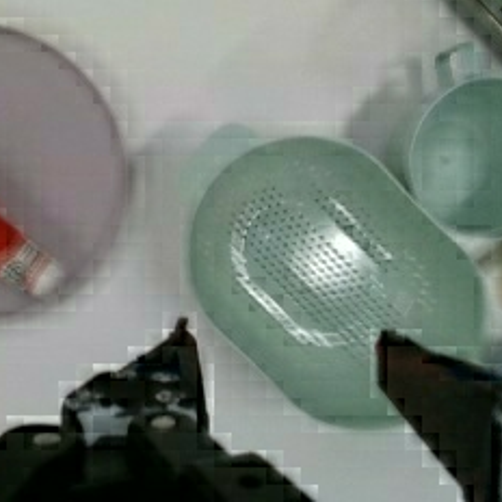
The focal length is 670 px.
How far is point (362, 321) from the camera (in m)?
0.556
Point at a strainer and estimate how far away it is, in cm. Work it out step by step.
Location: (334, 269)
Edges: (247, 356), (411, 202)
Apparent size = √((411 − 247)² + (356 − 202)²) = 225 px
Real size ≈ 17.9 cm
Depth = focal length × real size / apparent size = 670 × 17.9 / 225 = 53.3 cm
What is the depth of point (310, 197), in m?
0.546
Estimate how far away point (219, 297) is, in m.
0.546
